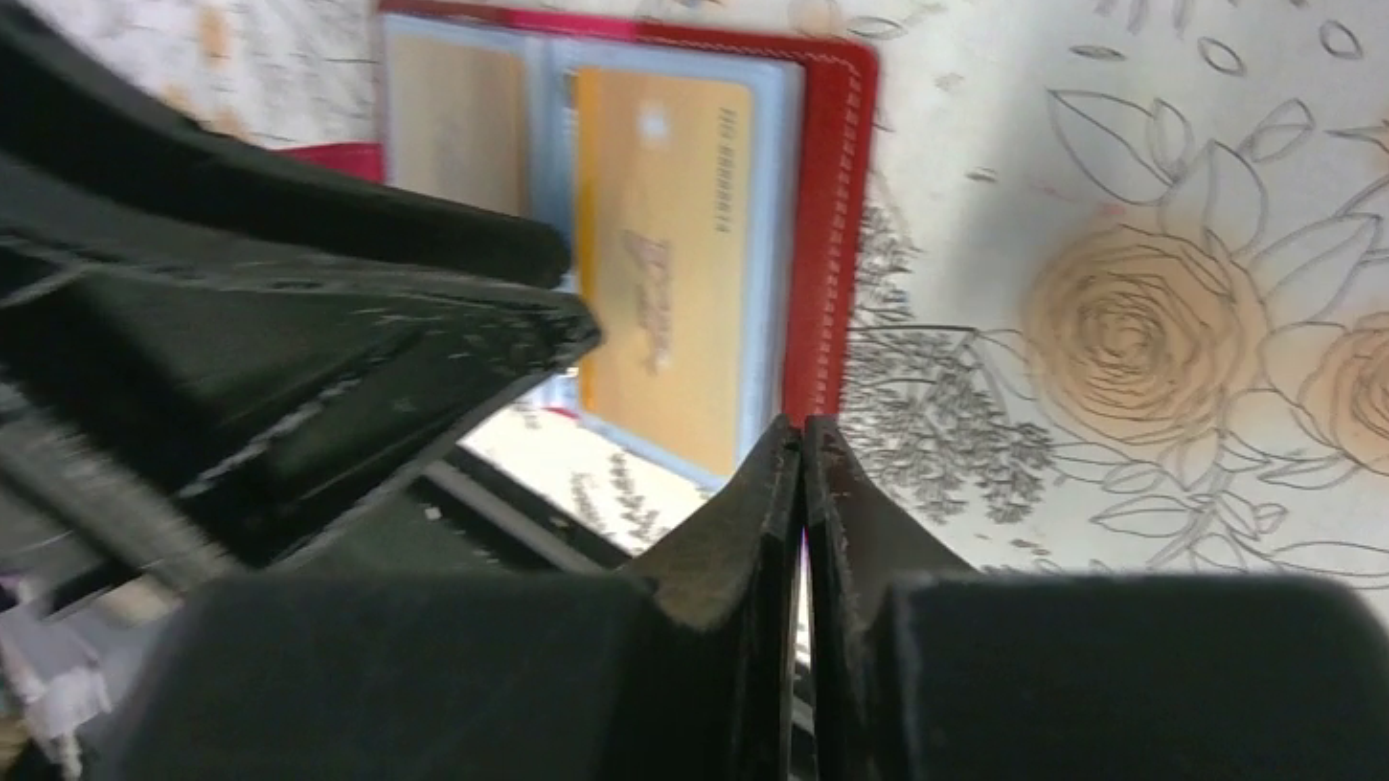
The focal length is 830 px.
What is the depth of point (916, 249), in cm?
16.2
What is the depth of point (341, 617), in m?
0.032
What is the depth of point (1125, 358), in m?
0.145
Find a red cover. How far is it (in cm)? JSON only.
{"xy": [838, 62], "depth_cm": 16.1}
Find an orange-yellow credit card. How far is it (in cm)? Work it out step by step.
Location: (661, 125)
Opposite edges: (655, 445), (664, 76)
Apparent size = sqrt((664 - 655)^2 + (445 - 76)^2) = 369 px
Physical size: about 8.9 cm
Depth = focal length * physical size / apparent size = 830 * 8.9 / 369 = 20.0 cm
